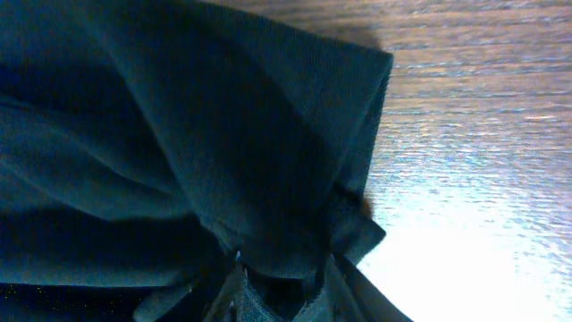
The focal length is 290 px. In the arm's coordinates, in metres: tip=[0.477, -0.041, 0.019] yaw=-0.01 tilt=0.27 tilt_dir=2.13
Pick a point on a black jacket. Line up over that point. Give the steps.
Black jacket: pixel (180, 134)
Going straight down, the gripper lands at: (284, 259)
Offset right in the picture ≈ -0.037 m
Offset up in the picture ≈ 0.042 m
Picture right, in the arm's axes = (cos(yaw), sin(yaw)) = (cos(-0.01), sin(-0.01)) = (1.000, -0.010)
Picture up, in the arm's axes = (-sin(yaw), cos(yaw)) = (0.010, 1.000)
Move = offset right * picture right + offset up * picture up = -0.037 * (1.000, -0.010) + 0.042 * (0.010, 1.000) = (-0.037, 0.042) m
Goal = tip + move = (0.477, -0.041) + (-0.037, 0.042) = (0.440, 0.001) m
Distance to move = sqrt((-0.037)^2 + 0.042^2) = 0.056 m
Already lined up (within 0.02 m)? 0.056 >= 0.02, so no
